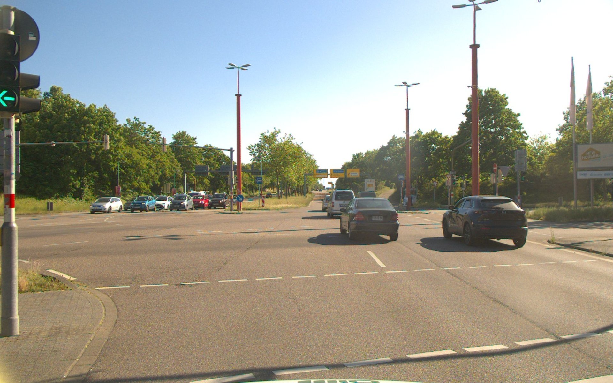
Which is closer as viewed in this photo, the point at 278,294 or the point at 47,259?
the point at 278,294

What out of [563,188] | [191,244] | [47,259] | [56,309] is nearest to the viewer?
[56,309]

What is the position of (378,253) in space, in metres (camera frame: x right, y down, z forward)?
(1.80, 1.66, 13.77)

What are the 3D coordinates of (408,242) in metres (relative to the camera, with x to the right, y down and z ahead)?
(3.17, 1.68, 16.85)

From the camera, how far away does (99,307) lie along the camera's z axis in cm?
721

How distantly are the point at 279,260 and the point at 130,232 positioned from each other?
10819 mm

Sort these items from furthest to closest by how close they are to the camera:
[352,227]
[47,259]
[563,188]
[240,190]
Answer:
1. [563,188]
2. [240,190]
3. [352,227]
4. [47,259]

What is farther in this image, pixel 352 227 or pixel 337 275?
pixel 352 227

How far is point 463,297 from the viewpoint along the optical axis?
26.3 feet

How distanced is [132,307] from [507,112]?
6472 cm

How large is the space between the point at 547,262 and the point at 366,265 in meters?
4.43

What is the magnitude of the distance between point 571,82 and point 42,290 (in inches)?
1358

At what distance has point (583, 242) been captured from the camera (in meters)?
16.4

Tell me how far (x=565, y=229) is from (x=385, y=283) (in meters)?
16.5

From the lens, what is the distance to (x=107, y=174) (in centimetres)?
7158

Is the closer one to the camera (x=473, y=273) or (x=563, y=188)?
(x=473, y=273)

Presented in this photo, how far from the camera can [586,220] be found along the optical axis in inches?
1169

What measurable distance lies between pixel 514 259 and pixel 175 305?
8.85 metres

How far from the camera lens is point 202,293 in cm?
823

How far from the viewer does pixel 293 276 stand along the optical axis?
10.0 meters

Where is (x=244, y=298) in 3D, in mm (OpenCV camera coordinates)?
(-1028, 1608, 7881)

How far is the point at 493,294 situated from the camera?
325 inches

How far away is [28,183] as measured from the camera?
59.2 meters
